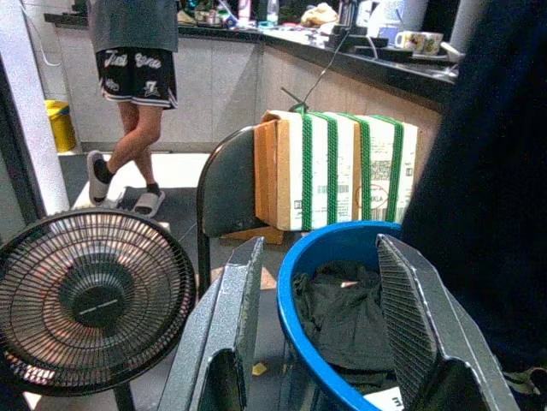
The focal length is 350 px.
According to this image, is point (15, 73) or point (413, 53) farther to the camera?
point (413, 53)

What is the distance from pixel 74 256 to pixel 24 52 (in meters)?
0.749

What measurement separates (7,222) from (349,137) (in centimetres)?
85.0

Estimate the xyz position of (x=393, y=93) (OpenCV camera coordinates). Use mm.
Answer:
(277, -263, 817)

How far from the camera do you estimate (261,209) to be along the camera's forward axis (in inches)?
21.00

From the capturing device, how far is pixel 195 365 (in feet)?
0.219

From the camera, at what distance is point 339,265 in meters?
0.436

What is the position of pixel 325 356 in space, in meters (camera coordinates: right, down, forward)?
(0.042, 0.129, 0.295)

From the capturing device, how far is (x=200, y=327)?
2.92 inches

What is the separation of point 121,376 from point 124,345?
0.172 ft

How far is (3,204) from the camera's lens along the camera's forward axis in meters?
0.833

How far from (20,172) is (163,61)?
0.581 metres

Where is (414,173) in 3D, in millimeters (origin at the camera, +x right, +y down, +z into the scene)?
(213, -49, 535)

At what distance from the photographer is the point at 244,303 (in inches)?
3.05

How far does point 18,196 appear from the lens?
0.889 meters

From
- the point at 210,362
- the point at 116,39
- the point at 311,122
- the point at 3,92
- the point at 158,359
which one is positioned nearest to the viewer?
the point at 210,362

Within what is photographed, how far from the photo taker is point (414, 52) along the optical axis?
122.0 centimetres

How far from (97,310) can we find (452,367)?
58.6 cm

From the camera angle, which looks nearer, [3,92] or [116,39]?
[3,92]

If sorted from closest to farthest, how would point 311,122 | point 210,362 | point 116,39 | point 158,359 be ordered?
point 210,362 → point 311,122 → point 158,359 → point 116,39

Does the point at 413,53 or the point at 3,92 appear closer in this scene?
the point at 3,92

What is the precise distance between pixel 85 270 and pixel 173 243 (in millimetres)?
136

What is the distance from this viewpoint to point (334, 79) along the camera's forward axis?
3.522ft
